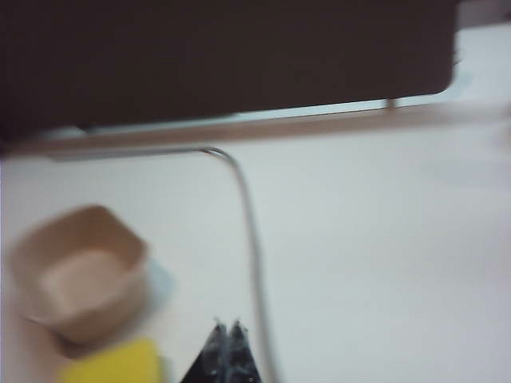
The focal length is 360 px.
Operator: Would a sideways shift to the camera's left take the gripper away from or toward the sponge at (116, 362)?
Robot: Toward.
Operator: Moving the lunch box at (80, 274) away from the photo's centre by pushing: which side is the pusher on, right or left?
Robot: Right.
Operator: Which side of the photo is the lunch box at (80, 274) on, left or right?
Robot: Left.
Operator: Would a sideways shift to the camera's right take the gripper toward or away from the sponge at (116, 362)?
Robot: Away from.
